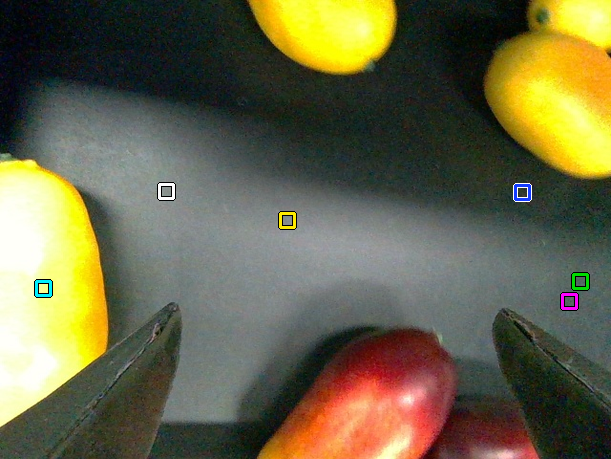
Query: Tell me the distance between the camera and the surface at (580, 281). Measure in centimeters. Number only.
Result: 27.6
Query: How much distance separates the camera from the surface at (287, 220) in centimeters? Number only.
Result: 21.7
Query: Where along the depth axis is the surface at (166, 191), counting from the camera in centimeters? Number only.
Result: 19.9
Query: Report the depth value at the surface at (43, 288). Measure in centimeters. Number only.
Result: 14.4
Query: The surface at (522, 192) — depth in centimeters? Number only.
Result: 26.3
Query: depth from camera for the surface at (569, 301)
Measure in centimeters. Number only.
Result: 27.3
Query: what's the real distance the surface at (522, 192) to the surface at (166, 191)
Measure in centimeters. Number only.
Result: 23.3
